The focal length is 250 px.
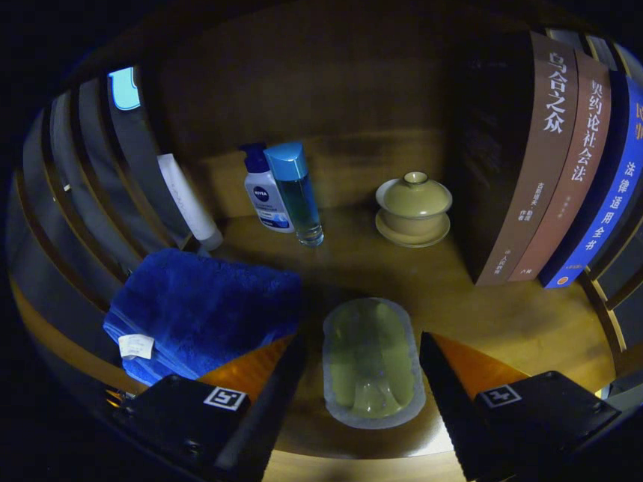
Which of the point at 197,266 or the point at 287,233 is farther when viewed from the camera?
the point at 287,233

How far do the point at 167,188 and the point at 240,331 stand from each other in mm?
249

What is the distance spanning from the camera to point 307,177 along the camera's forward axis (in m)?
0.233

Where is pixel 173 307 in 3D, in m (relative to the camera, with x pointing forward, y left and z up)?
(0.181, 0.135, -0.065)

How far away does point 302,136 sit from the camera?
0.275 metres

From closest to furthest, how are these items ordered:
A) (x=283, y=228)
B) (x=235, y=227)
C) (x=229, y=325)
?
(x=229, y=325) → (x=283, y=228) → (x=235, y=227)

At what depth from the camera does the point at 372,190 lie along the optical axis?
1.047 feet

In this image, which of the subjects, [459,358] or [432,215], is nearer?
[459,358]

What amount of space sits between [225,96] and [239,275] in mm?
249

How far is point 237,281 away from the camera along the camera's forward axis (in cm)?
19.8

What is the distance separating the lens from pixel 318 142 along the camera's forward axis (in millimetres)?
279

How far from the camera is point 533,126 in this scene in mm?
86

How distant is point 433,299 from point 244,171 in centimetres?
30.0

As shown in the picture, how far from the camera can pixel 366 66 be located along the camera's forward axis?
0.198 metres

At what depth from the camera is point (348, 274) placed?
255 mm

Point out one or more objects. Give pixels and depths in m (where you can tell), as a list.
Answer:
- clear blue-capped bottle (296, 191)
- lidded green ceramic teacup (413, 208): 0.222 m
- folded blue plush towel (201, 315): 0.174 m
- wooden countertop (515, 322): 0.160 m
- white tube (189, 201): 0.280 m
- white pump bottle (266, 191): 0.277 m

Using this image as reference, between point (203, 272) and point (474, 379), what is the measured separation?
0.734ft

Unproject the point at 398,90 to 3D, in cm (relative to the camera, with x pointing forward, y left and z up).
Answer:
(21.3, -7.6, 19.4)
